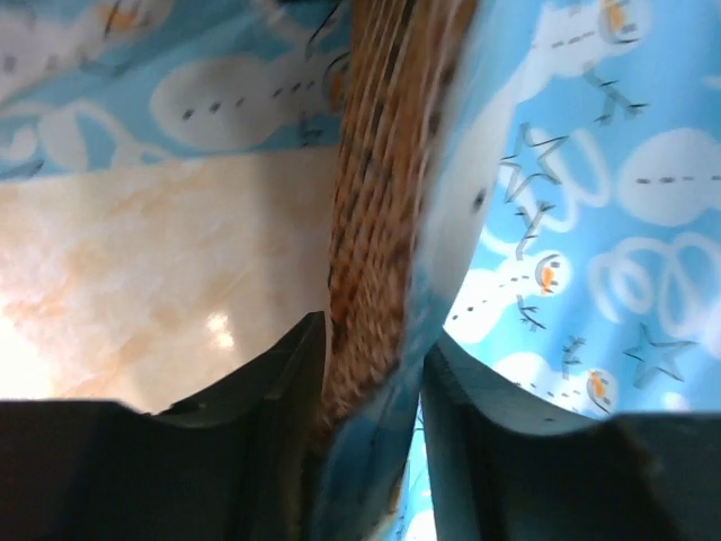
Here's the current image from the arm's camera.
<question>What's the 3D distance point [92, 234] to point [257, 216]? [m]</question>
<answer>Approximately 0.051 m</answer>
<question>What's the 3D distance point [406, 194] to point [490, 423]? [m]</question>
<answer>Approximately 0.053 m</answer>
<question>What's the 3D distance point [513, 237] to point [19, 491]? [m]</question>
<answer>Approximately 0.180 m</answer>
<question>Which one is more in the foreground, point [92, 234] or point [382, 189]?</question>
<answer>Point [382, 189]</answer>
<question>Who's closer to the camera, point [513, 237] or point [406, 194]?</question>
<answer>Point [406, 194]</answer>
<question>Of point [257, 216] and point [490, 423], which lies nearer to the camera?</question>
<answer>Point [490, 423]</answer>
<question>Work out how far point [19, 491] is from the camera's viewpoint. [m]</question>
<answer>Approximately 0.030 m</answer>
